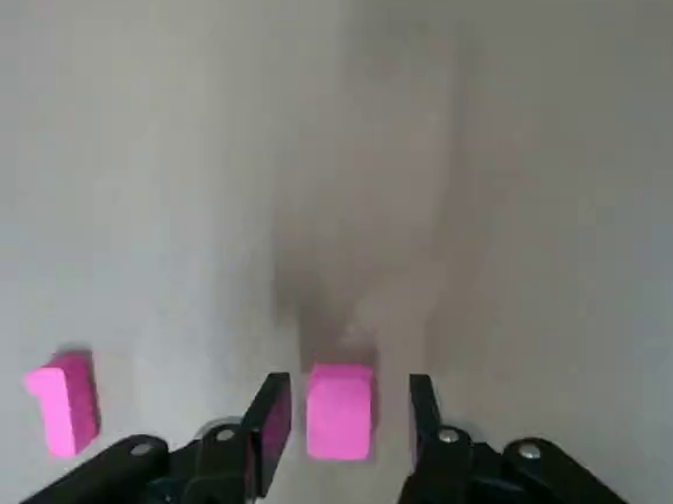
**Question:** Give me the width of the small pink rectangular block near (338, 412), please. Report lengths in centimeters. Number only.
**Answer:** 2.6

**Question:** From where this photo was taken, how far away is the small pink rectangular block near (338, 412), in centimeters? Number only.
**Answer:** 16.6

